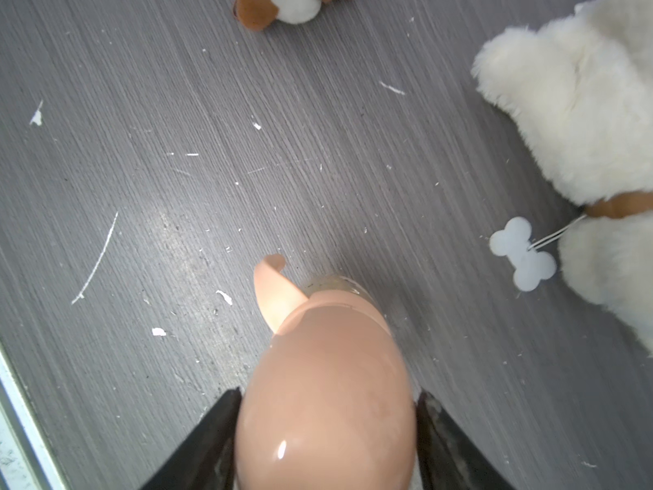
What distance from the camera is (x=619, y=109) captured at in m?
0.152

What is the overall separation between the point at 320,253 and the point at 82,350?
0.678 ft

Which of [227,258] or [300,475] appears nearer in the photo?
[300,475]

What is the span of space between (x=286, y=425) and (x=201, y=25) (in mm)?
281

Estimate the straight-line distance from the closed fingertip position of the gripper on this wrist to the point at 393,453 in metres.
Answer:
0.027

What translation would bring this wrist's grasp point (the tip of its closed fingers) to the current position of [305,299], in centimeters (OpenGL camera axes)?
(-1.4, 2.8, -3.0)

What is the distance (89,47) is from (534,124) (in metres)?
0.350

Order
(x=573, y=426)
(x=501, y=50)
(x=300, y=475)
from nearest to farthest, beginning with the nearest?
(x=300, y=475), (x=501, y=50), (x=573, y=426)

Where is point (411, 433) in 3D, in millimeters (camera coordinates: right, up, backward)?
(25, -52, -79)

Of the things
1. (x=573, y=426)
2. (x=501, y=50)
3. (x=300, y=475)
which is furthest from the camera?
(x=573, y=426)

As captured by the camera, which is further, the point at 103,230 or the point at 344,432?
the point at 103,230

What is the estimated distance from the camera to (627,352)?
221mm

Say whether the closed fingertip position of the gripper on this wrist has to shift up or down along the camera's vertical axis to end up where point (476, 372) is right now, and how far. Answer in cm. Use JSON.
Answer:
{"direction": "down", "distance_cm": 4.8}

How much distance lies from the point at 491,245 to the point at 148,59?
0.316 metres

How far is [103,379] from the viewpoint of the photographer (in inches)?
9.03

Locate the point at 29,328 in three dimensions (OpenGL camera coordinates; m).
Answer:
(-0.240, -0.063, -0.231)

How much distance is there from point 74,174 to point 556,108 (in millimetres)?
364

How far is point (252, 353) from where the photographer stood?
228 mm

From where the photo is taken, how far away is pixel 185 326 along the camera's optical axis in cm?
22.9

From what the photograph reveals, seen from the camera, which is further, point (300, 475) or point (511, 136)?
point (511, 136)

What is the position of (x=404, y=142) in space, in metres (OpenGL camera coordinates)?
(0.065, 0.079, -0.227)

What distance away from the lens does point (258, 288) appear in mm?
145

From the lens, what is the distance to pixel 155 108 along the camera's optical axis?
0.759ft

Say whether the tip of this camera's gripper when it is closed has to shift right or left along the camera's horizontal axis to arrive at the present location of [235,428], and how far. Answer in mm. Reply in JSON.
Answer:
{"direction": "left", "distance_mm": 32}

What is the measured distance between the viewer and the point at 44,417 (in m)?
0.230

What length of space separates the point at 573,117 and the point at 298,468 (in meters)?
0.236

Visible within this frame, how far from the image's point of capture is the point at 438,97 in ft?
0.746
